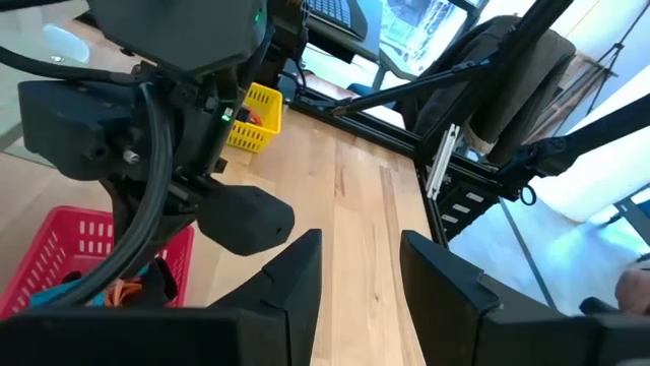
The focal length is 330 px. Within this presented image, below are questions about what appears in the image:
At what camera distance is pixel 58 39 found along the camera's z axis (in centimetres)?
46.4

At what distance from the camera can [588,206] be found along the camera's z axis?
3.062m

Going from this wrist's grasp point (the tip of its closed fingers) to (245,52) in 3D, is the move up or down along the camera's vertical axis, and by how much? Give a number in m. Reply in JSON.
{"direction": "up", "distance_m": 0.076}

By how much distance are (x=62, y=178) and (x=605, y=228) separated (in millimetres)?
4440

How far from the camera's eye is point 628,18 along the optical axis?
2805 millimetres

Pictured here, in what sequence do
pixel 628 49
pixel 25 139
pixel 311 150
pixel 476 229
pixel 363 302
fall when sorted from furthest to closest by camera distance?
pixel 628 49 > pixel 476 229 > pixel 311 150 > pixel 363 302 > pixel 25 139

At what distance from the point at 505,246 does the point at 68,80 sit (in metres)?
2.621

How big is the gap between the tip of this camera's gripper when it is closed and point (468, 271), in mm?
41

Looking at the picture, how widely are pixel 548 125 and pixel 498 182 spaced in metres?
3.322

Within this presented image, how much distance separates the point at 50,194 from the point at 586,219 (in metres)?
3.978

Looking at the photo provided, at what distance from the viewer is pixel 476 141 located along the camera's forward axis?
49.58 inches

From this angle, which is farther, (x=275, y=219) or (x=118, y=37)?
(x=275, y=219)

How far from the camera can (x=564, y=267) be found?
8.186 ft

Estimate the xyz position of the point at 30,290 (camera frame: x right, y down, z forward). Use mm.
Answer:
(-226, 79, 248)

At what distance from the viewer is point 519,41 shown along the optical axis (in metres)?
0.523

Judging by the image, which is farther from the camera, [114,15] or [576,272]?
[576,272]

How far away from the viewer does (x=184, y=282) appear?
28.0 cm

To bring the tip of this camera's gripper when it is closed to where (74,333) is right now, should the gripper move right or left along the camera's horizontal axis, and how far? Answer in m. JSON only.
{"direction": "left", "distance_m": 0.038}

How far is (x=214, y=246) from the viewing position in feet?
1.242

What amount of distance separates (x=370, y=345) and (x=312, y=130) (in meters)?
0.386

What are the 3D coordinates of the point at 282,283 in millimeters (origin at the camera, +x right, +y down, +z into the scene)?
(-9, 20, 68)

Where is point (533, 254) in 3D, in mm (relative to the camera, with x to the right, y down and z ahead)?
(1532, 505, 2427)

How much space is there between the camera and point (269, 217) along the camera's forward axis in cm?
19.0

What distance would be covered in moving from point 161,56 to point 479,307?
0.144 meters

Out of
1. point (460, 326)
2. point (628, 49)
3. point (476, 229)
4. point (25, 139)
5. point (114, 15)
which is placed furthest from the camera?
point (628, 49)

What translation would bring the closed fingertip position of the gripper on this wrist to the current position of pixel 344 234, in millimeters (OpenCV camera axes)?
(14, 50, 372)

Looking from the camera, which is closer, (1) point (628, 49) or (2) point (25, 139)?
(2) point (25, 139)
